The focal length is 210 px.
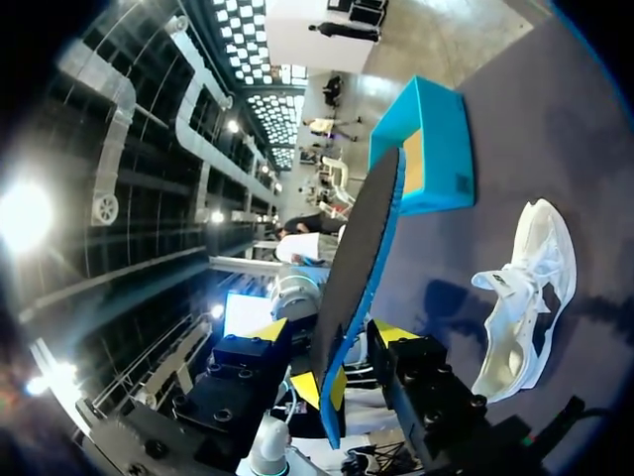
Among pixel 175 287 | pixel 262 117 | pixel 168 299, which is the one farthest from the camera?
pixel 262 117

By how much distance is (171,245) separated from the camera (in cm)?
447.7

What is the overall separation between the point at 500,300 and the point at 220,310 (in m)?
7.797

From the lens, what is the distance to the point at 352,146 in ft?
15.368

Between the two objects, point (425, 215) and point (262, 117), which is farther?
point (262, 117)

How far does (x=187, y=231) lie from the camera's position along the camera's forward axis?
5.140 metres

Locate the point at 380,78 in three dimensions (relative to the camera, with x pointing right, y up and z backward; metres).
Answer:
(0.915, 3.026, -2.863)

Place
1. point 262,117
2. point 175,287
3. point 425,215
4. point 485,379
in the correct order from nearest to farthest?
point 485,379, point 425,215, point 175,287, point 262,117

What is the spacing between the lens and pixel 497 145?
0.911 ft

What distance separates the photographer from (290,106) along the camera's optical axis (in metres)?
6.117

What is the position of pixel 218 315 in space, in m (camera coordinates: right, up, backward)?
(-3.987, -2.547, -6.309)

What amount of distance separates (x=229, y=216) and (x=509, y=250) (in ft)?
25.907

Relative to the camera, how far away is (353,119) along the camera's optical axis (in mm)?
4591

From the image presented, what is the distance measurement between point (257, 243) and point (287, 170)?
2908 millimetres

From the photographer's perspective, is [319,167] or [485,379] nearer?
[485,379]

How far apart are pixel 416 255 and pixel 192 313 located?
6.925m

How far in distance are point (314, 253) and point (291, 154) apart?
564.2 centimetres

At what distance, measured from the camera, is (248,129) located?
6.689 m

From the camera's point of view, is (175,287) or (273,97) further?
(273,97)

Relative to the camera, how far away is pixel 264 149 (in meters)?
7.113

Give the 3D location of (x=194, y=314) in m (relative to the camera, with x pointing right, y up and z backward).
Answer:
(-4.354, -2.264, -5.351)

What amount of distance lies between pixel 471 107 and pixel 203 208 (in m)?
7.005

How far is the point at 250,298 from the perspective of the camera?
185.5 cm
